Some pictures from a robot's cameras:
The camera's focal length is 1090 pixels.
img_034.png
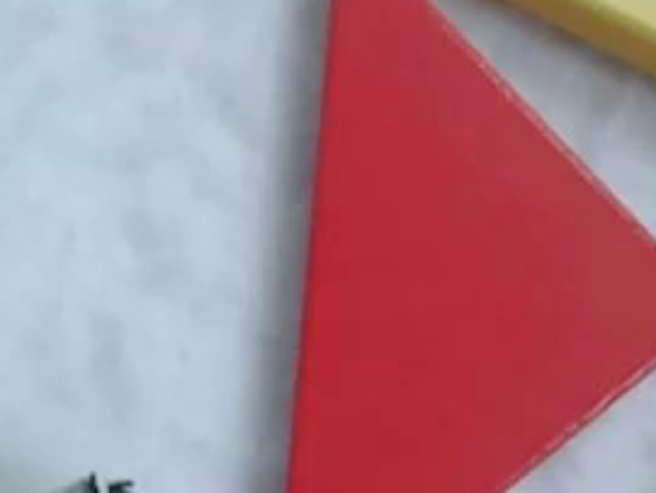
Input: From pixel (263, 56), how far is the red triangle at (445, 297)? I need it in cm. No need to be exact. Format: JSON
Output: {"estimate_cm": 4}
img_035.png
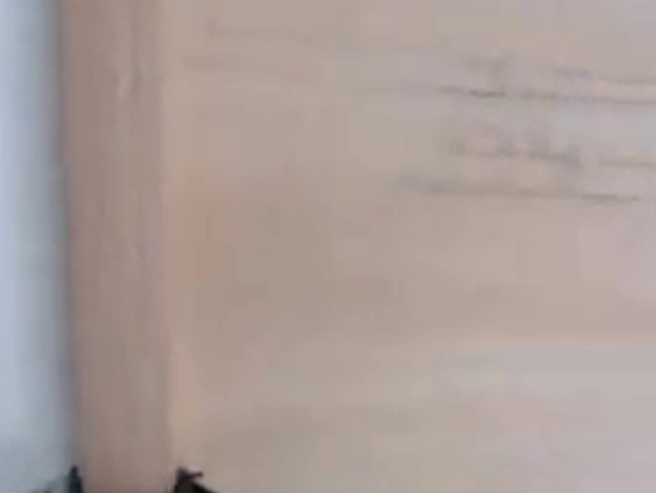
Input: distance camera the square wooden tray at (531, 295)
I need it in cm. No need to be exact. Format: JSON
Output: {"estimate_cm": 15}
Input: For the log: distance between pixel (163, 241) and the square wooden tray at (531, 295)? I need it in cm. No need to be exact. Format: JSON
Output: {"estimate_cm": 5}
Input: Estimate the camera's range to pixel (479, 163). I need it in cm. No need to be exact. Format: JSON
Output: {"estimate_cm": 15}
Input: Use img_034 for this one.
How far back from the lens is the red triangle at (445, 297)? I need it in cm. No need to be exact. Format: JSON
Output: {"estimate_cm": 14}
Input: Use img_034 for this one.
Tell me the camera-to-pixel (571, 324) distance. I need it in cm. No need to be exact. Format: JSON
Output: {"estimate_cm": 13}
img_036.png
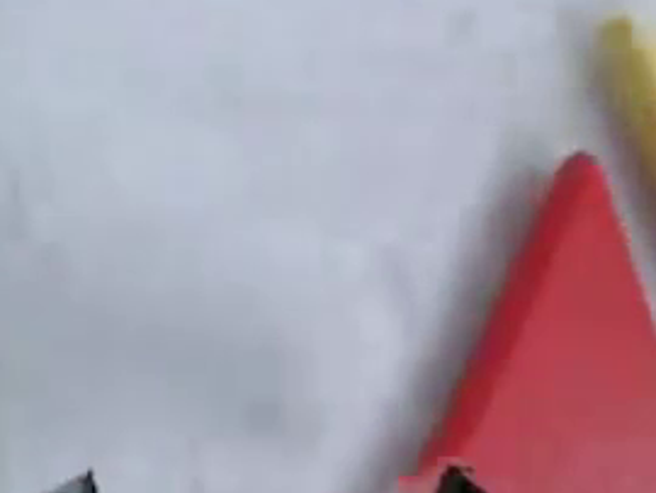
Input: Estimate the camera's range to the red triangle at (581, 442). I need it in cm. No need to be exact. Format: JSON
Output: {"estimate_cm": 14}
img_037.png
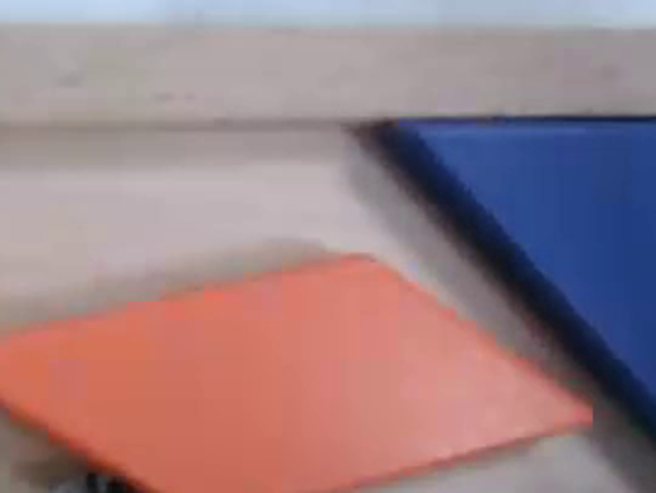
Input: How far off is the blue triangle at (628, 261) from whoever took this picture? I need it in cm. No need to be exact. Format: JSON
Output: {"estimate_cm": 15}
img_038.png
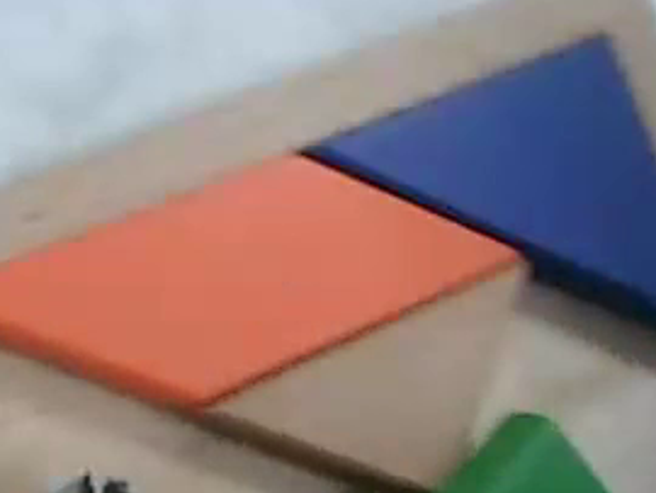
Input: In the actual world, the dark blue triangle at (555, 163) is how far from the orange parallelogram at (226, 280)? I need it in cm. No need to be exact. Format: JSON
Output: {"estimate_cm": 5}
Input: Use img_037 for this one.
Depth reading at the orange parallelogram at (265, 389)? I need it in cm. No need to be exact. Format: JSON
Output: {"estimate_cm": 13}
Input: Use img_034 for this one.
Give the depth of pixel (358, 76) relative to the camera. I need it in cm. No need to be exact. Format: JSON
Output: {"estimate_cm": 14}
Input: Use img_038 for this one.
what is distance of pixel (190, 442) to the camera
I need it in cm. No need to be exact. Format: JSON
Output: {"estimate_cm": 15}
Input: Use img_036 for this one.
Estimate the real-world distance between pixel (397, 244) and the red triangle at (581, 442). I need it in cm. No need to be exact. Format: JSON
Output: {"estimate_cm": 3}
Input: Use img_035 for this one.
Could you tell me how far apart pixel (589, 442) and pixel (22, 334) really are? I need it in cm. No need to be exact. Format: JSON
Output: {"estimate_cm": 8}
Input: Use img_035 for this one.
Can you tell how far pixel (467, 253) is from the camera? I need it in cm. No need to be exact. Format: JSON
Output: {"estimate_cm": 15}
